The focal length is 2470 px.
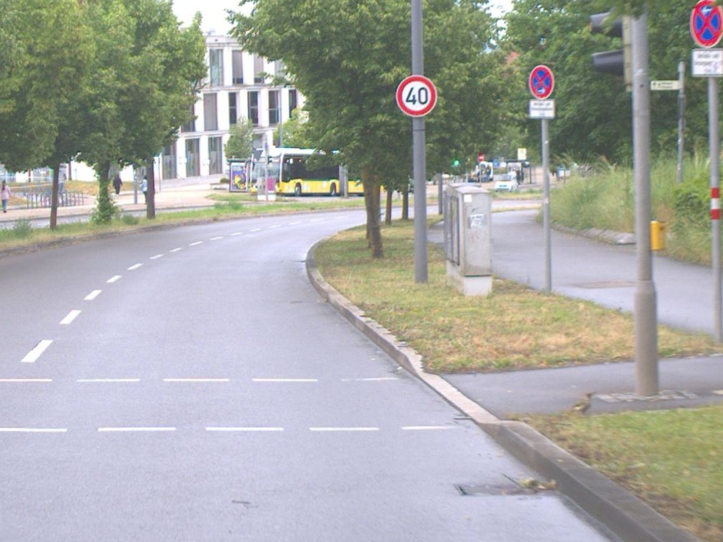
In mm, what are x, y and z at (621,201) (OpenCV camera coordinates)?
(5882, -1573, 56392)

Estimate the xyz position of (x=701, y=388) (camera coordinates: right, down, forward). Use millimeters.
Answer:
(2438, 834, 17931)

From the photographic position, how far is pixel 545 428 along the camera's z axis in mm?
14949

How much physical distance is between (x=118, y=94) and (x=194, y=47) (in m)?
10.3

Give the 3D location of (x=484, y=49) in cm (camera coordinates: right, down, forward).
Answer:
(218, -393, 4428)

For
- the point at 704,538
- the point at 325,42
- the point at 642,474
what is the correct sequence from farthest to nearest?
the point at 325,42 > the point at 642,474 > the point at 704,538

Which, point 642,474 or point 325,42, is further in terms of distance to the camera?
point 325,42

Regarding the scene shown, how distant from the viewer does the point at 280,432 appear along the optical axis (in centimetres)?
1584

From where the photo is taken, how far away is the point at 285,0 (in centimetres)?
4423

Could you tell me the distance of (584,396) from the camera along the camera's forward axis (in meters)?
17.8

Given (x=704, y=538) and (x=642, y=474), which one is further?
(x=642, y=474)

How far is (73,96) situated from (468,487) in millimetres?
47334

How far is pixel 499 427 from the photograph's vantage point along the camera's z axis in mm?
16119

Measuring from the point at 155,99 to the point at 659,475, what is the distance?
2364 inches

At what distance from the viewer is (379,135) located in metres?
44.4

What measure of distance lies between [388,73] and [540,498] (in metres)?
32.3

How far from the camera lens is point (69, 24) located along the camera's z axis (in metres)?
52.1

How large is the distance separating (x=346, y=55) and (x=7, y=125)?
12.3m

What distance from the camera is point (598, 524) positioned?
11.5m

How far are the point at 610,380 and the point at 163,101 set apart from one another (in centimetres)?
5357

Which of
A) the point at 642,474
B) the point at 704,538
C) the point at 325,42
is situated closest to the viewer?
the point at 704,538

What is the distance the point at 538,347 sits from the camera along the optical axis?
21.5 m
